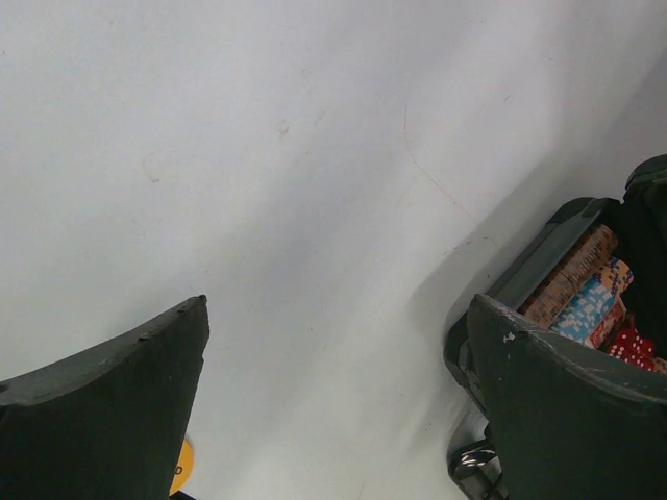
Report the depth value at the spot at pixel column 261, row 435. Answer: 33.3 centimetres.
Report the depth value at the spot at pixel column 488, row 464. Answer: 40.5 centimetres.
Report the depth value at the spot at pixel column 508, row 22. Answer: 39.1 centimetres.
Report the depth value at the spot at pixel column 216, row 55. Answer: 29.6 centimetres.
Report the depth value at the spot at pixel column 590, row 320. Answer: 40.6 centimetres.
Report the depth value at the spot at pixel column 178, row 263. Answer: 29.8 centimetres.
